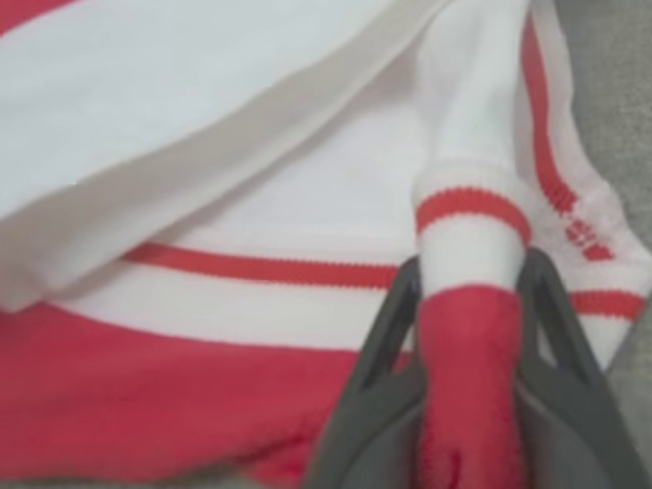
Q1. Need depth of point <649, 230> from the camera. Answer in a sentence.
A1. In this image, the depth of point <649, 230> is roughly 103mm.

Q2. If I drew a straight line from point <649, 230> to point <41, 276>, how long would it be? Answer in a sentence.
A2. Between point <649, 230> and point <41, 276>, the distance is 92mm.

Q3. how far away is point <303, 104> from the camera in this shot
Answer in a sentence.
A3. Point <303, 104> sits 117mm from the camera.

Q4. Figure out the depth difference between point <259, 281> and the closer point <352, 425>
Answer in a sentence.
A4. Subtracting the depth of point <352, 425> from that of point <259, 281> gives 43mm.

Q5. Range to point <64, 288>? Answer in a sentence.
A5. The scene depth at point <64, 288> is 130mm.

